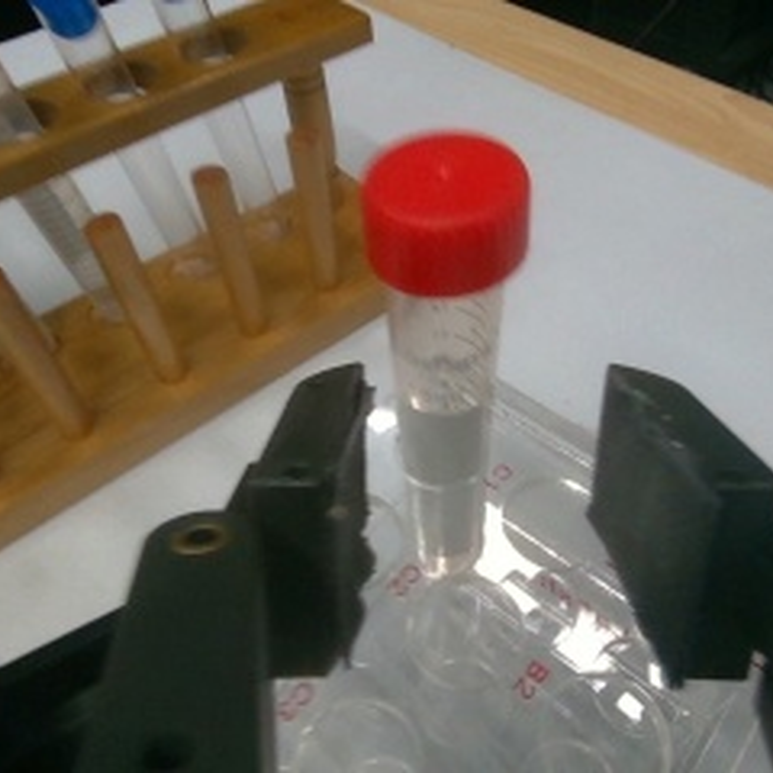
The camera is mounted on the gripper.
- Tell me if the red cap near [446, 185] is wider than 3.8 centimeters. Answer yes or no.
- No
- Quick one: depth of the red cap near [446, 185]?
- 82 millimeters
